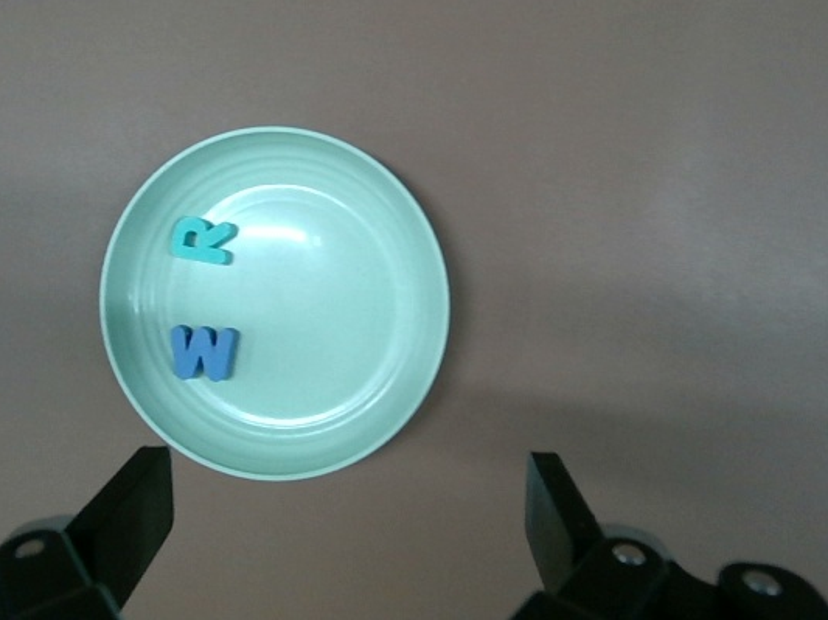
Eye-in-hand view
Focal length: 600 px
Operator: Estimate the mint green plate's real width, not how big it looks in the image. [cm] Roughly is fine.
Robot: 20 centimetres
